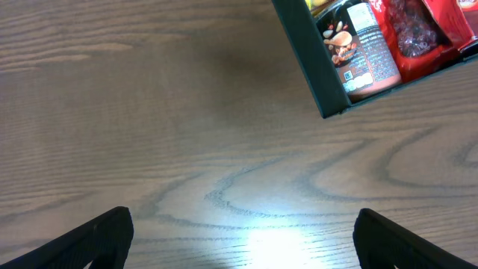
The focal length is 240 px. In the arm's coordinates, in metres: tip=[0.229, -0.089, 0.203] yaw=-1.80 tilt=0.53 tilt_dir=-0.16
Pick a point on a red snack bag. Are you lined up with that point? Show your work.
Red snack bag: at (422, 49)
Spot straight below the gripper: (246, 173)
Error right in the picture ~ 0.185 m
Error up in the picture ~ 0.137 m
Picture right, in the arm's axes = (cos(yaw), sin(yaw)) = (cos(-1.80), sin(-1.80)) = (-0.227, -0.974)
Picture up, in the arm's axes = (-sin(yaw), cos(yaw)) = (0.974, -0.227)
Move = error right * picture right + error up * picture up = 0.185 * (-0.227, -0.974) + 0.137 * (0.974, -0.227) = (0.091, -0.211) m
New position = tip + move = (0.229, -0.089) + (0.091, -0.211) = (0.320, -0.300) m
Length of the move = sqrt(0.091**2 + (-0.211)**2) = 0.230 m
Lined up (within 0.02 m)? 0.230 >= 0.02, so no
